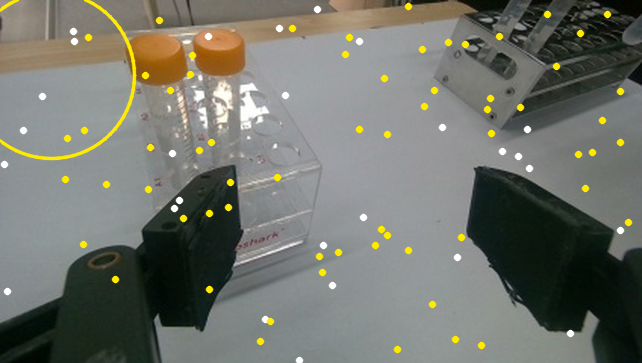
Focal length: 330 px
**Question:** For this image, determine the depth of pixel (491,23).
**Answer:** Roughly 32.4 cm from the viewpoint.

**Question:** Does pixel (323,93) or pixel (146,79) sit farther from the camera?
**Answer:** Pixel (323,93) lies farther out.

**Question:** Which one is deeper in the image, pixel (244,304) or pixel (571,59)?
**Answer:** Pixel (571,59), it's more distant.

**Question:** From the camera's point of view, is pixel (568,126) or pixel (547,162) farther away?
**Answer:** Farther: pixel (568,126)

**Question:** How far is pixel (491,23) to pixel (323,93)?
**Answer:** Around 18.0 cm, point to point.

